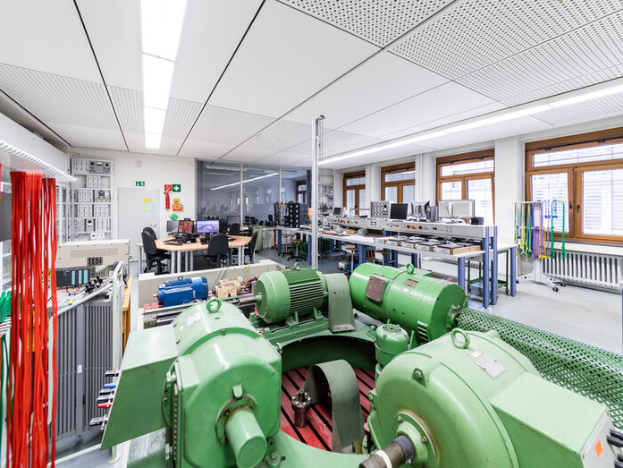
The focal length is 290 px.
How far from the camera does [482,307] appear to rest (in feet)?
12.3

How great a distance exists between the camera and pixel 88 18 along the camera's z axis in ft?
6.37

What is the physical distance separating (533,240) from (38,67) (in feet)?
22.5

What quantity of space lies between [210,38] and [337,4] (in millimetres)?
967

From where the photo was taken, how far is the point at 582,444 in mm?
581

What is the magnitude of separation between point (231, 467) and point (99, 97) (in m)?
3.82

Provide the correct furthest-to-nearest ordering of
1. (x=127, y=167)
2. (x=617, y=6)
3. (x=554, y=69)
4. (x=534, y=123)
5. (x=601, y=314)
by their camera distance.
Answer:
1. (x=127, y=167)
2. (x=534, y=123)
3. (x=601, y=314)
4. (x=554, y=69)
5. (x=617, y=6)

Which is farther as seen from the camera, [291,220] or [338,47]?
[291,220]

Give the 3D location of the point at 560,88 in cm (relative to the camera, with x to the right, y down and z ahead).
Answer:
(262, -153, 300)

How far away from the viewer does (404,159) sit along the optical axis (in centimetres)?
745

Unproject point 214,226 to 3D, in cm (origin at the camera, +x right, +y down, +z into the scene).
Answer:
(-196, -14, 608)

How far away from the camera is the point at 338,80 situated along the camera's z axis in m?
2.88

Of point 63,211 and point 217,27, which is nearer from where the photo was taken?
point 217,27

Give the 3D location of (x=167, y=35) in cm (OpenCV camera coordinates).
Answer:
(-102, -141, 212)

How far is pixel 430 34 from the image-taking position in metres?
2.07

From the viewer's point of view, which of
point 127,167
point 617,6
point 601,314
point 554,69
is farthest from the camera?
point 127,167

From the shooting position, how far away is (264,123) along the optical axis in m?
4.29

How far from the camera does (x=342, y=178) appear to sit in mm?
9753

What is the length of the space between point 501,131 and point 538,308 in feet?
9.30

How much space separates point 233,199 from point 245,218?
63 cm

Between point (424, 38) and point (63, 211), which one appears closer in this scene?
point (424, 38)

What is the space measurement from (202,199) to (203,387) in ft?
24.7

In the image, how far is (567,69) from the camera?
8.51ft
